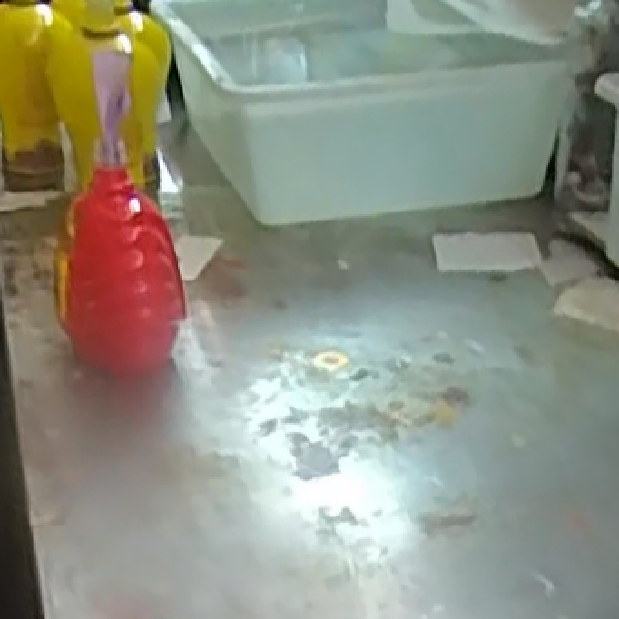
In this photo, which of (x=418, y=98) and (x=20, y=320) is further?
(x=418, y=98)

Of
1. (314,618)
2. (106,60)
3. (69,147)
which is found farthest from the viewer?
(69,147)

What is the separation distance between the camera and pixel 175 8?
4.787 ft

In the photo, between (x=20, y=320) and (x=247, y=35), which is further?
(x=247, y=35)

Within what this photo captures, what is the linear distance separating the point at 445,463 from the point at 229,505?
0.156m

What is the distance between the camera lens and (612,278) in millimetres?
1080

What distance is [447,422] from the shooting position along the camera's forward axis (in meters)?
0.846

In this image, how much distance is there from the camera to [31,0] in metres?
1.245

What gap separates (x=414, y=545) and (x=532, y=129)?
612 millimetres

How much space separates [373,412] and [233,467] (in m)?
0.130

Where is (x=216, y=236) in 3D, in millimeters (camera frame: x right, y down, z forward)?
(-96, -73, 1220)

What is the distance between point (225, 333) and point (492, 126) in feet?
1.249

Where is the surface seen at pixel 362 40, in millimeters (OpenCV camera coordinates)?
(64, -319, 1451)

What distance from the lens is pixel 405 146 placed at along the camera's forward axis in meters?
1.185

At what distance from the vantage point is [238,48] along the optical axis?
158.5cm

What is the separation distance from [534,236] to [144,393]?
471mm

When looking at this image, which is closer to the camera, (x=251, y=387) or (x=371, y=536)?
(x=371, y=536)

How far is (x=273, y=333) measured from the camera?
993 millimetres

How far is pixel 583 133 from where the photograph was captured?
3.971 ft

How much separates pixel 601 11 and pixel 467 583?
2.070ft

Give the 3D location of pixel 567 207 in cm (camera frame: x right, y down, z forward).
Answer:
(26.8, -10.3, 122.1)

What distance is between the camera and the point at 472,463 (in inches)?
31.13

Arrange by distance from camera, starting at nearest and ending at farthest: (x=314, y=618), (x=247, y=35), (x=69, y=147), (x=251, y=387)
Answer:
1. (x=314, y=618)
2. (x=251, y=387)
3. (x=69, y=147)
4. (x=247, y=35)
